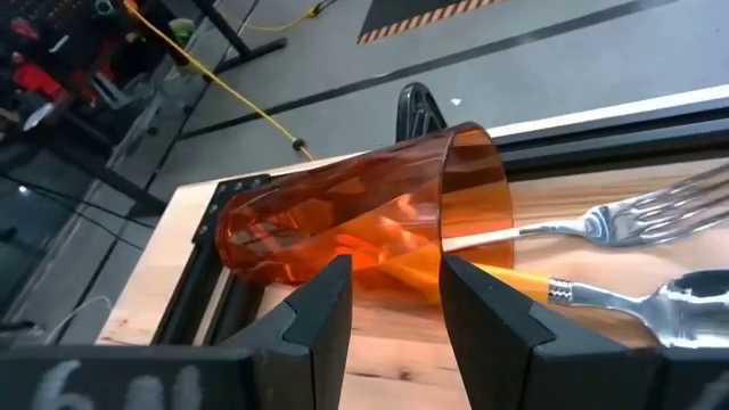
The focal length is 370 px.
If the fork at <638, 211> were turned to face toward the red-orange cup at <365, 222>, which way would it face in the image, left or right?

Left.

Splitting the image down the middle, would the left piece hold more or less of the fork at <638, 211> than the right piece?

Less.

Would a rightward swipe starting at the red-orange cup at <365, 222>, as seen by the camera, head toward the spoon at <673, 313>?

Yes.

